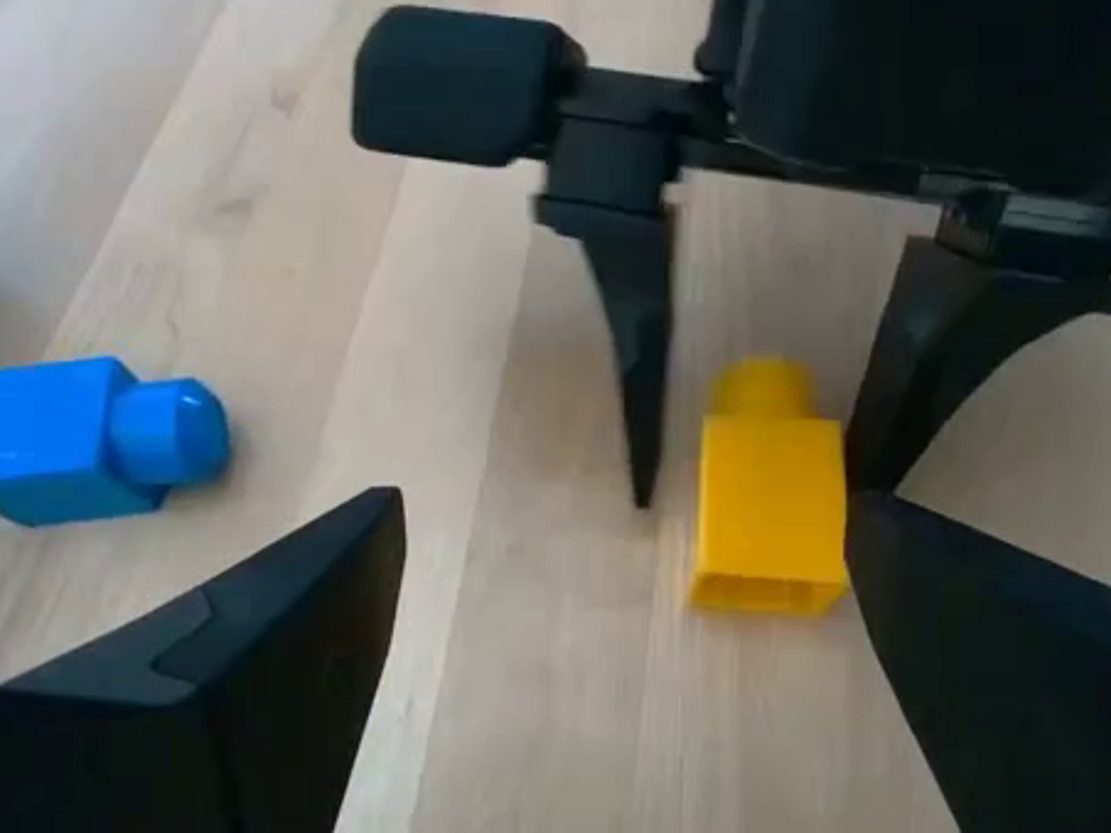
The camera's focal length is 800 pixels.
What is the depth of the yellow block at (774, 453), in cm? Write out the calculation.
Physical size: about 5.9 cm
Edge pixels: (768, 609), (779, 359)
Apparent size = sqrt((779 - 768)^2 + (609 - 359)^2) = 250 px
Distance = focal length * physical size / apparent size = 800 * 5.9 / 250 = 18.9 cm
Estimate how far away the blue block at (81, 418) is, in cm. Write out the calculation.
Physical size: about 4.0 cm
Edge pixels: (75, 362), (92, 516)
Apparent size = sqrt((92 - 75)^2 + (516 - 362)^2) = 155 px
Distance = focal length * physical size / apparent size = 800 * 4.0 / 155 = 20.6 cm
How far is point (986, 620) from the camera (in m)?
0.08
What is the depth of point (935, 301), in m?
0.16
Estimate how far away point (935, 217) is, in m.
0.24
